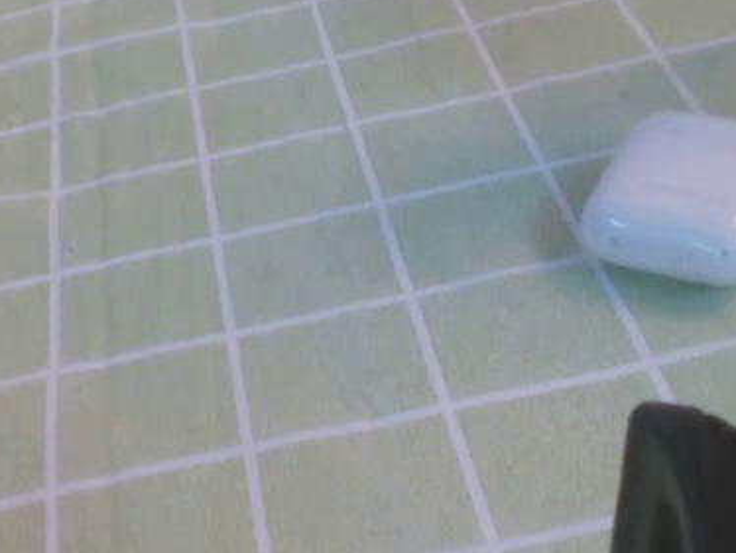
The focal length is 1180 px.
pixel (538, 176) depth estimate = 0.340 meters.
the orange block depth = No orange block in view.
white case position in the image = (693, 195)
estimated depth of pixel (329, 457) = 0.278 meters.
